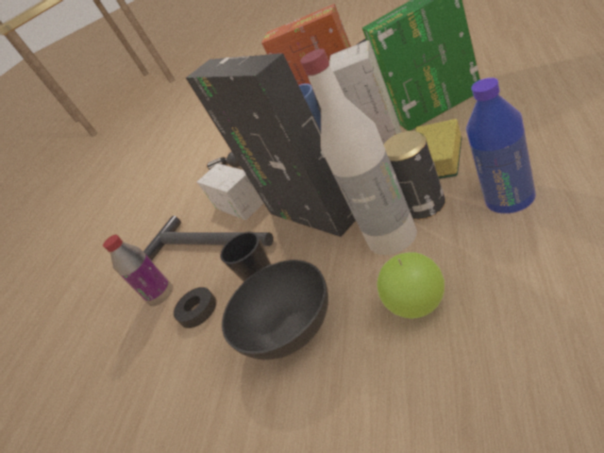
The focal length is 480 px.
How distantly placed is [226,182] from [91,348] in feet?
1.26

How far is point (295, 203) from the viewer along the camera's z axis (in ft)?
2.62

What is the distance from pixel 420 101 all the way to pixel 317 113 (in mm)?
216

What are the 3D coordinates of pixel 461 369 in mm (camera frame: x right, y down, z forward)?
(174, 157, 523)

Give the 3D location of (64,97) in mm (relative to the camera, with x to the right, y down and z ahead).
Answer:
(-877, -476, 1764)

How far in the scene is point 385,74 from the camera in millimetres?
860

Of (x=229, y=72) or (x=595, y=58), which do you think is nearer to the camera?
(x=229, y=72)

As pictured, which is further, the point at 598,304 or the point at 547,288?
the point at 547,288

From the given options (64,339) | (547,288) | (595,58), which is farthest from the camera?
(64,339)

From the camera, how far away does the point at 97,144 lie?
175.8cm

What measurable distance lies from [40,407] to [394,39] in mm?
854

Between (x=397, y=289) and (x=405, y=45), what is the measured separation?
0.47 m

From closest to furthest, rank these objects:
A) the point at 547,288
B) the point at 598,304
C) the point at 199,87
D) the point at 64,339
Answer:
the point at 598,304, the point at 547,288, the point at 199,87, the point at 64,339

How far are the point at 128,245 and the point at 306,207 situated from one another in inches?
12.15

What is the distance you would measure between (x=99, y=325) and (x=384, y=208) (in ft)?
1.92

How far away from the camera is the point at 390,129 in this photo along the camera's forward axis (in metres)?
0.82

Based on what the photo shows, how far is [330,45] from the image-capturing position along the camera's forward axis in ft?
3.35

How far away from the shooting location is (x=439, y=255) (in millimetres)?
657

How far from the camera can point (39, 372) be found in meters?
0.86

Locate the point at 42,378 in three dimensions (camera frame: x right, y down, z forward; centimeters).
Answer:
(-45.7, 26.9, 84.2)

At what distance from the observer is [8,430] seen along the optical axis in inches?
30.61

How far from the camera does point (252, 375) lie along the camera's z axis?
644 millimetres

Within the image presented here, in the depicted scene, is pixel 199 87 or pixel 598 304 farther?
pixel 199 87
